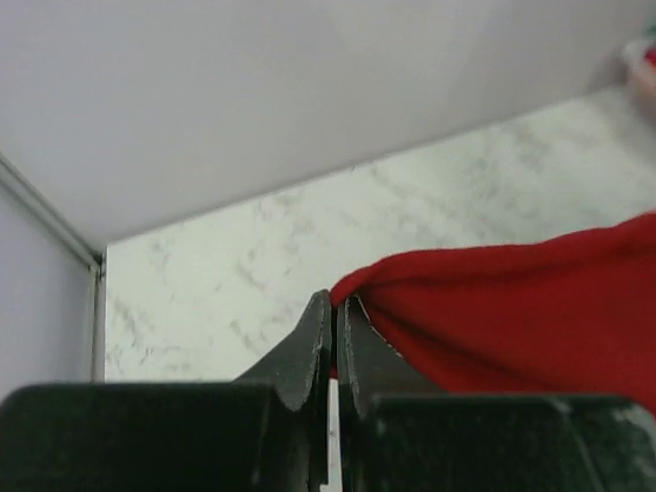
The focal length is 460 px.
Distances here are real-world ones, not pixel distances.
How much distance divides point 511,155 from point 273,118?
1.334 feet

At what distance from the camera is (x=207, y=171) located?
754mm

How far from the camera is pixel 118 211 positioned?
2.523 ft

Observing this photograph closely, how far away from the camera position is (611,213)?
0.68 m

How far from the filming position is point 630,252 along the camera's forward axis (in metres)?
0.20

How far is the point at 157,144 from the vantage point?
69.0 cm

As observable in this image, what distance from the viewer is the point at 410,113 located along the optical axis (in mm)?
770

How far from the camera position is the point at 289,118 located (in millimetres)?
716

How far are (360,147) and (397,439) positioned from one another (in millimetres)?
790

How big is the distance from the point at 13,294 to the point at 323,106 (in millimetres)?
507

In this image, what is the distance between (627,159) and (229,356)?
2.299ft

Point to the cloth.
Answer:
(547,311)

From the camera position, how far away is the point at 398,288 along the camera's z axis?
0.17 m

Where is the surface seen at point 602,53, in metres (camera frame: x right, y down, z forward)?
(0.475, -0.333, 0.775)

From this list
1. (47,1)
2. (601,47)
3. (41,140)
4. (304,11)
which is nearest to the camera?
(47,1)

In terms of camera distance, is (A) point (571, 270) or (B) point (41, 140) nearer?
(A) point (571, 270)

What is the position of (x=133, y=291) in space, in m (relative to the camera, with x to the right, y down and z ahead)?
(-0.310, 0.072, 0.744)

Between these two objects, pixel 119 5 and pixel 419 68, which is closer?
pixel 119 5
